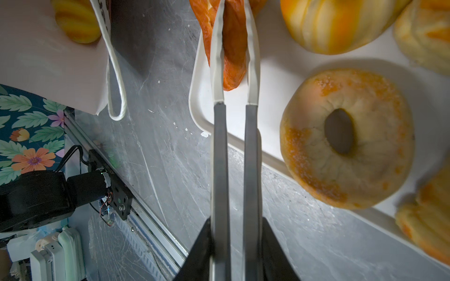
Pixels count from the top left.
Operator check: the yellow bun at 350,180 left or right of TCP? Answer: right
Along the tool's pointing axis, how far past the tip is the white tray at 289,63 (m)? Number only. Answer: 0.100
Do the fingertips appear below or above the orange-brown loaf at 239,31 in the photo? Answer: below
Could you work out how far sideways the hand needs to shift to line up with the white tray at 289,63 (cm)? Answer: 5.3 to the right
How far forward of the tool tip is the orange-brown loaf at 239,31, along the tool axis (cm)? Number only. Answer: 7.4
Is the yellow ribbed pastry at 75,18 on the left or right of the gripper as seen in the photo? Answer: left
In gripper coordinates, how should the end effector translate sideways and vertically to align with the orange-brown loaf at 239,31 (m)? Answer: 0.005 to the right; 0.100 up
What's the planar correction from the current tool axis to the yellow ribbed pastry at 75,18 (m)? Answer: 0.221 to the left; 0.126 up
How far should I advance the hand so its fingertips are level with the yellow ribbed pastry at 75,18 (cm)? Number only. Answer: 20.7
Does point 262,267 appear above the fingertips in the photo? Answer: no
